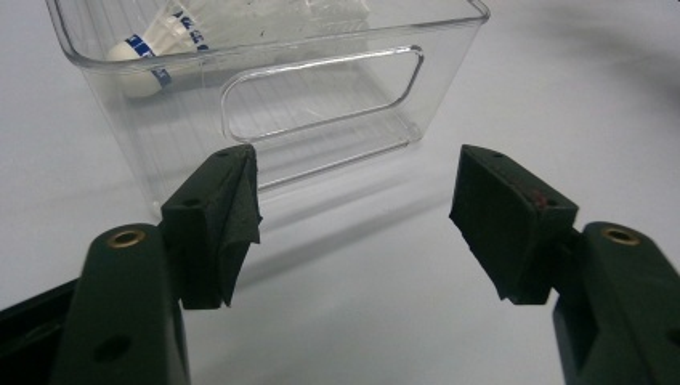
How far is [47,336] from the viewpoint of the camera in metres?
0.061

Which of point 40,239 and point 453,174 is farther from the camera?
point 453,174

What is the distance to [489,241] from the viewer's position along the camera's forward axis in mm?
93

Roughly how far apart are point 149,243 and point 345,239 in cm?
10.2

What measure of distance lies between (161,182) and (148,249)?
77 mm

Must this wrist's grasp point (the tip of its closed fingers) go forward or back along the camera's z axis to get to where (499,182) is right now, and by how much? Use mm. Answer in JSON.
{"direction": "back", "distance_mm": 20}

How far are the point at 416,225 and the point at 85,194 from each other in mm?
153

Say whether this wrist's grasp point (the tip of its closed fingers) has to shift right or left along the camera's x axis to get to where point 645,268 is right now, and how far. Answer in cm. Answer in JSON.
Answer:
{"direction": "right", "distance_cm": 5.2}

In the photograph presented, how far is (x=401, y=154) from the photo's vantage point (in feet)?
0.668

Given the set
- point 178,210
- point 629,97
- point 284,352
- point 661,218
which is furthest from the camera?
point 629,97

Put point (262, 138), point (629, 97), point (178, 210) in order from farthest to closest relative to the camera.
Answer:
point (629, 97) > point (262, 138) > point (178, 210)

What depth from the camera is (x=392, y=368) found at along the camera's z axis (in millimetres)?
135

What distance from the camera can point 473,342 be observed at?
5.78 inches

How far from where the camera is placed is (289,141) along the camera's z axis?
0.627 feet

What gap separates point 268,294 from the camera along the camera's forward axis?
143 millimetres

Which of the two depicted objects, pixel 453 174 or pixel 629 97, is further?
pixel 629 97

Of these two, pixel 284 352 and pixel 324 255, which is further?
pixel 324 255

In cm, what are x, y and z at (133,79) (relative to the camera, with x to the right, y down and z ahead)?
(-5.8, -3.2, 9.6)

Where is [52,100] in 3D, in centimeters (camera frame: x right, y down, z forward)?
(-14.9, -4.8, 17.9)

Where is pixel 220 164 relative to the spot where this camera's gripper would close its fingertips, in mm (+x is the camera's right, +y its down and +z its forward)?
(-37, -3, -15)

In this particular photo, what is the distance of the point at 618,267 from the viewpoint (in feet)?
0.213

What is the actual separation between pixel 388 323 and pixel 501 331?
0.169 feet

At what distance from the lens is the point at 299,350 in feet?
0.435

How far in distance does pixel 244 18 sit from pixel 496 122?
17.4cm

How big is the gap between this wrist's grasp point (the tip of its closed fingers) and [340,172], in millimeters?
79

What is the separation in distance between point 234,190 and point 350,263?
3.26 inches

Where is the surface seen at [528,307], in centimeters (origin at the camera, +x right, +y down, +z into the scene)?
(8.8, 5.3, 16.1)
